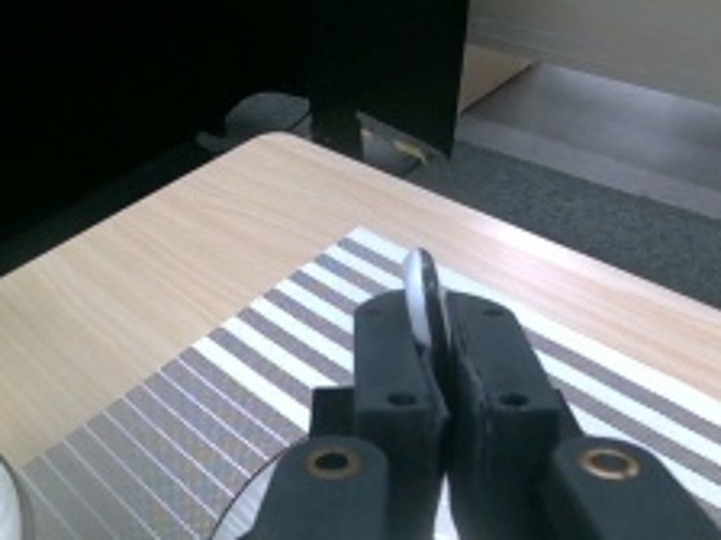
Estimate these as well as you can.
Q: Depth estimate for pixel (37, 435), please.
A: It's about 37.7 cm away.
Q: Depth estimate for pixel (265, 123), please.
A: It's about 176.9 cm away.
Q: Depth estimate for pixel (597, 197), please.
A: It's about 162.1 cm away.
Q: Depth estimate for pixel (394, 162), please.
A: It's about 179.4 cm away.
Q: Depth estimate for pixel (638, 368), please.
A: It's about 37.7 cm away.
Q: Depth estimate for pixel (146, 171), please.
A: It's about 159.5 cm away.
